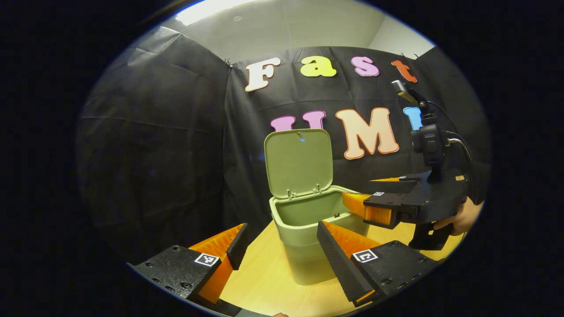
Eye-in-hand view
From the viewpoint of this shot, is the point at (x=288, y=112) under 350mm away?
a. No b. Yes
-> a. No
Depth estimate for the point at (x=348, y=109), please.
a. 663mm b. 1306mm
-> a. 663mm
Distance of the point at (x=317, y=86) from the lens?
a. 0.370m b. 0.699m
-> b. 0.699m
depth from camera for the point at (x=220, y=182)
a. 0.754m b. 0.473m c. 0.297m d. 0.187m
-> a. 0.754m
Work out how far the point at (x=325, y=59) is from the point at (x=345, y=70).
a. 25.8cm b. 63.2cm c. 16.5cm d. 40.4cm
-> c. 16.5cm
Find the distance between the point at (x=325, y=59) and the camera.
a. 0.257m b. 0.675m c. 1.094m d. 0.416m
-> b. 0.675m
